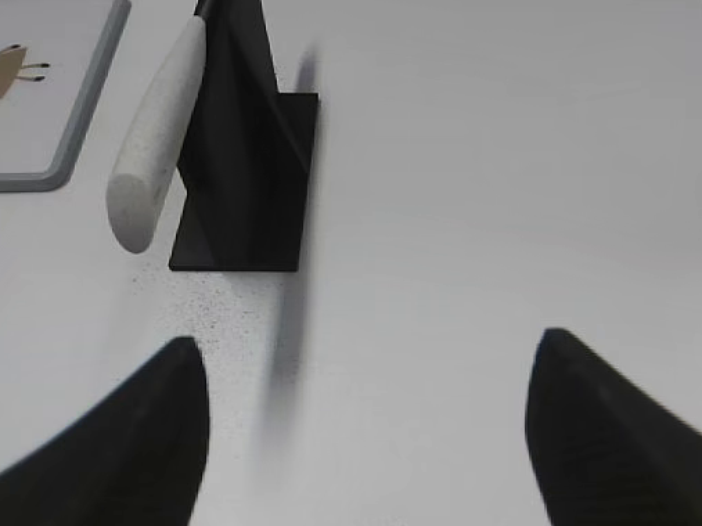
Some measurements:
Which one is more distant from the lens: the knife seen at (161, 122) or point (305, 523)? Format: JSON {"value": "point (305, 523)"}
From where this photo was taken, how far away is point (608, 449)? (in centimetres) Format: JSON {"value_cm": 8.8}
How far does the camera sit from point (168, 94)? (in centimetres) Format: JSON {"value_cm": 29.5}
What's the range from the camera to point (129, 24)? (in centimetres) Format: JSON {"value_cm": 56.9}
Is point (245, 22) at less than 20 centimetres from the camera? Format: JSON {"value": false}
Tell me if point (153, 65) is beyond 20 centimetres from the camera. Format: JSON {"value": true}
